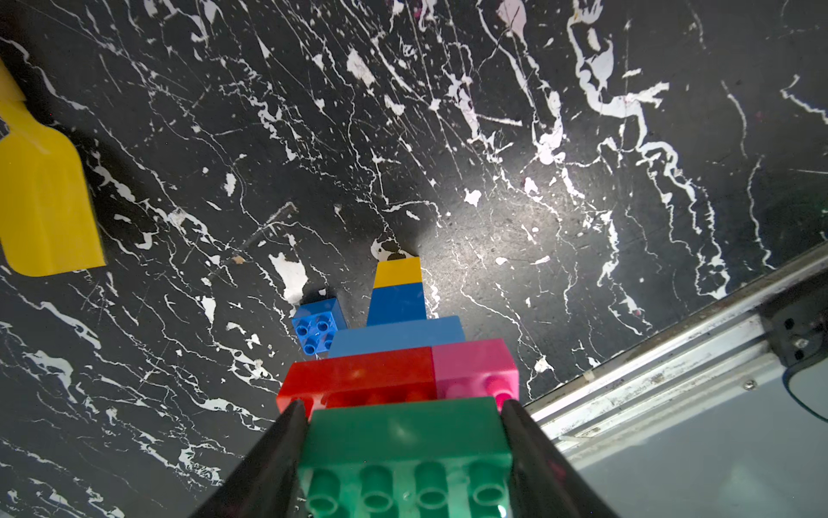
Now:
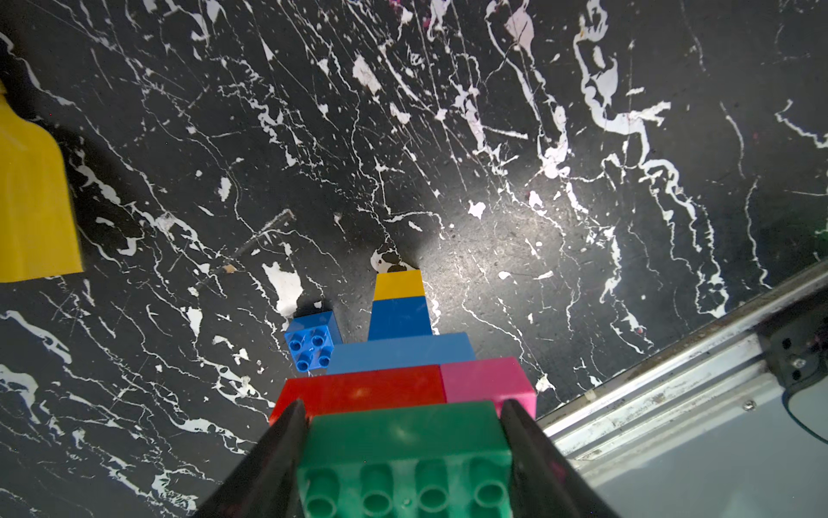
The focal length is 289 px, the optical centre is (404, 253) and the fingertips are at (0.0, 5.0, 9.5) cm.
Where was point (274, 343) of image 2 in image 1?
[283, 329]
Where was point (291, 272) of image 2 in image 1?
[296, 262]
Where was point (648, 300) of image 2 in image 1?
[646, 283]
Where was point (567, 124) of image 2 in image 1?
[562, 109]
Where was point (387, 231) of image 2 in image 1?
[386, 221]
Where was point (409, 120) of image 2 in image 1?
[404, 111]
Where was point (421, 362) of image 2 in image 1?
[415, 344]
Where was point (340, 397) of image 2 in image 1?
[341, 381]
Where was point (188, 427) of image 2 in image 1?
[208, 406]
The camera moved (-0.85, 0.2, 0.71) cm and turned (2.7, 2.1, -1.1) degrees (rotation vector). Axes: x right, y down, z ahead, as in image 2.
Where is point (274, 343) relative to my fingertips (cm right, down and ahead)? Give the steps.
Match in image 1: (283, 329)
Lens distortion: small
Corrected for the turn = (283, 329) rotated by (-2.7, -2.1, 1.1) degrees = (267, 343)
Shift in x = 267 - 274 = -7 px, too small to triangulate
Depth ≈ 22.4 cm
Right of the camera ≈ -10.1 cm
Down from the camera ≈ 6.5 cm
From the fingertips = (right, down, depth) - fingertips = (-10.1, 6.5, 22.4) - (0.0, 5.0, 9.5) = (-10.1, 1.5, 12.9) cm
Between the fingers? no
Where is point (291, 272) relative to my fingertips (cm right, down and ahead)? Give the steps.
Match in image 1: (296, 262)
Lens distortion: small
Corrected for the turn = (296, 262) rotated by (-2.7, -2.1, 1.1) degrees = (283, 274)
Shift in x = 283 - 291 = -8 px, too small to triangulate
Depth ≈ 20.6 cm
Right of the camera = (x - centre x) × depth / focal length = (291 - 404) × 20.6 / 289 = -8.1 cm
Down from the camera = (y - centre y) × depth / focal length = (272 - 253) × 20.6 / 289 = 1.4 cm
From the fingertips = (right, down, depth) - fingertips = (-8.1, 1.4, 20.6) - (0.0, 5.0, 9.5) = (-8.1, -3.6, 11.1) cm
Between the fingers? no
